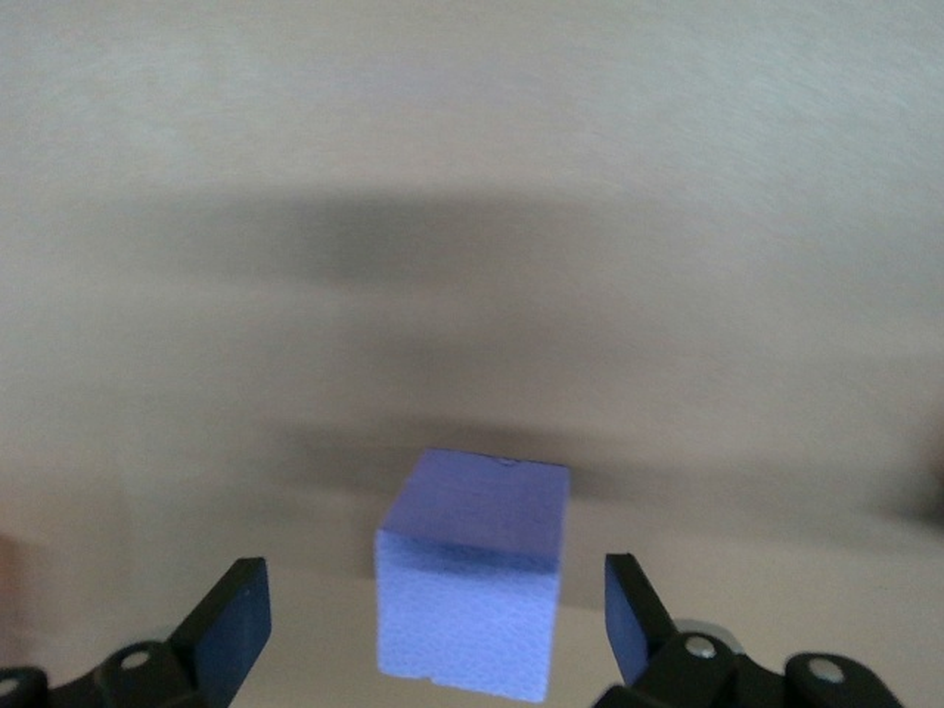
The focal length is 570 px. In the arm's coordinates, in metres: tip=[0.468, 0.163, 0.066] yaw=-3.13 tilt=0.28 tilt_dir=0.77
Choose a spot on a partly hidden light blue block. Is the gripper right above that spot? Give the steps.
Partly hidden light blue block: at (469, 537)
Where the gripper would land: (454, 521)
Error right in the picture ~ 0.005 m
Error up in the picture ~ -0.002 m
Picture right, in the arm's axes = (cos(yaw), sin(yaw)) = (cos(-3.13), sin(-3.13)) = (-1.000, -0.012)
Picture up, in the arm's axes = (-sin(yaw), cos(yaw)) = (0.012, -1.000)
Move = error right * picture right + error up * picture up = 0.005 * (-1.000, -0.012) + (-0.002) * (0.012, -1.000) = (-0.005, 0.002) m
New position = tip + move = (0.468, 0.163) + (-0.005, 0.002) = (0.463, 0.165) m
Distance to move = sqrt((-0.005)**2 + 0.002**2) = 0.005 m
Lined up (within 0.02 m)? 0.005 < 0.02, so yes
